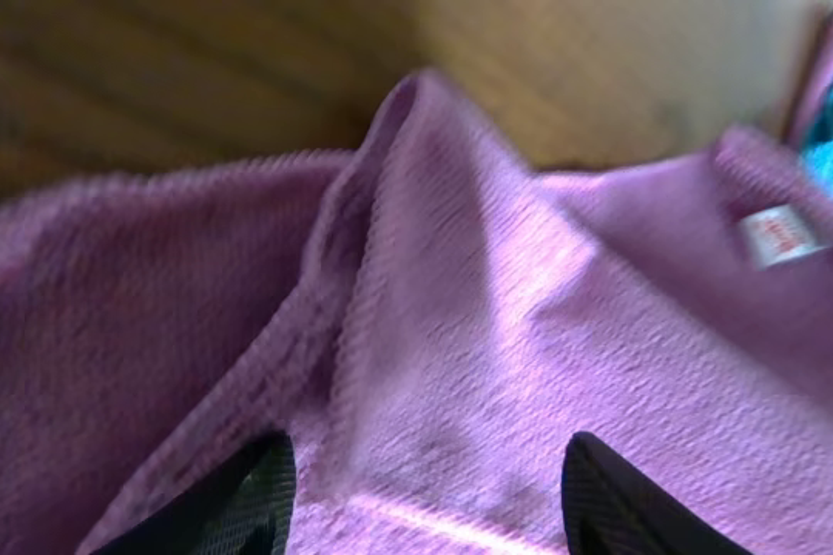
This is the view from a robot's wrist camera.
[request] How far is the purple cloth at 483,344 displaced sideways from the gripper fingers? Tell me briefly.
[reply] Should be 16 mm right.
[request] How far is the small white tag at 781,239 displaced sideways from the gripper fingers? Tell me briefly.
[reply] Should be 131 mm right.
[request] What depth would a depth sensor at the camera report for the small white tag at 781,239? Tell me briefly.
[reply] About 181 mm from the camera.
